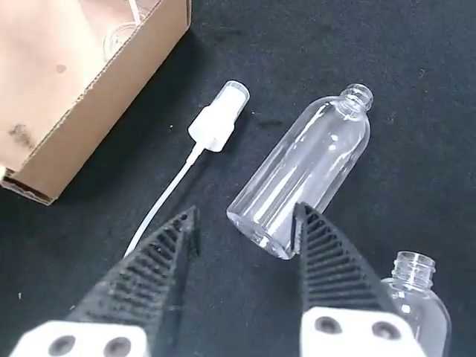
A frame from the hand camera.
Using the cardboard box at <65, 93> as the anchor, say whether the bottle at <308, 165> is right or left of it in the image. Right.
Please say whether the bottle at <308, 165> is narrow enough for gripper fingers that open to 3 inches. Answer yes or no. Yes.
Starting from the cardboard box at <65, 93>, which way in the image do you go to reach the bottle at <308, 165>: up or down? Down.
